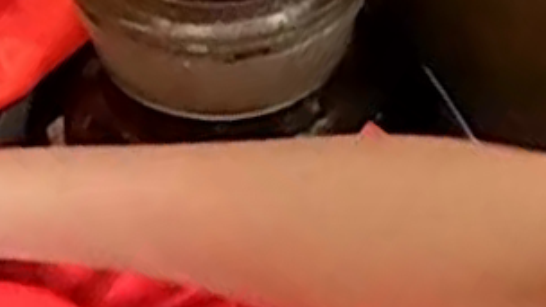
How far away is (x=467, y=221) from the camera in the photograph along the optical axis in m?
0.318

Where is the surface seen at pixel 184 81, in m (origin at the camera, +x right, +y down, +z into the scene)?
(-0.040, -0.032, 0.490)

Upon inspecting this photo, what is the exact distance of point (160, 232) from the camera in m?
0.356

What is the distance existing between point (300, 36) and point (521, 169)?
18.0 cm

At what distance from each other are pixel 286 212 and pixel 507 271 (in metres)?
0.070

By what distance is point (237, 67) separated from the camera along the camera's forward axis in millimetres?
481

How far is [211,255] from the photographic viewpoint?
0.355 m

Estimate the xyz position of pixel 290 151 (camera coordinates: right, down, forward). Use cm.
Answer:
(0.5, -0.1, 35.7)

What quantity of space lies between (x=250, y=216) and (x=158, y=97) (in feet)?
0.545

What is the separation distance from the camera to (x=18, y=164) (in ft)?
1.243

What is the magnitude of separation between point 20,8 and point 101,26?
10.4cm

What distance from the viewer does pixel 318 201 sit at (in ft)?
1.118

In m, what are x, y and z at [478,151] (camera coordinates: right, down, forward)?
(0.060, -0.001, 0.326)

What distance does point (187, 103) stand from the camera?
1.635ft

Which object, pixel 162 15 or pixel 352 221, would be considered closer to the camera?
pixel 352 221

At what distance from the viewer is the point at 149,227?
35.7 centimetres

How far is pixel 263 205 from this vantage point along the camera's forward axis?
13.67 inches

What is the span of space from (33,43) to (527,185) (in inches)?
12.85

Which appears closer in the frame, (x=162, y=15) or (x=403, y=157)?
(x=403, y=157)

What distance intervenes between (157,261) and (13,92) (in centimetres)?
23.1
